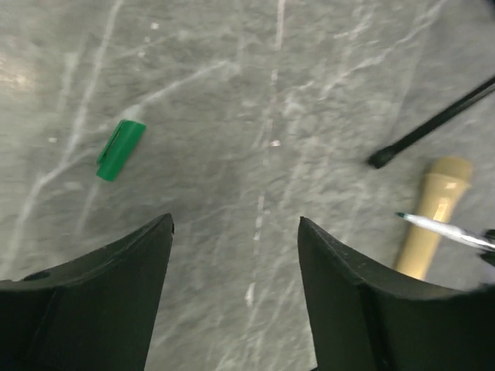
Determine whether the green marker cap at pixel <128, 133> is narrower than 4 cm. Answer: yes
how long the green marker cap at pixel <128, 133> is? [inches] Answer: It measures roughly 1.6 in.
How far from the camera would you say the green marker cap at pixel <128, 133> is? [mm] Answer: 193 mm or so.
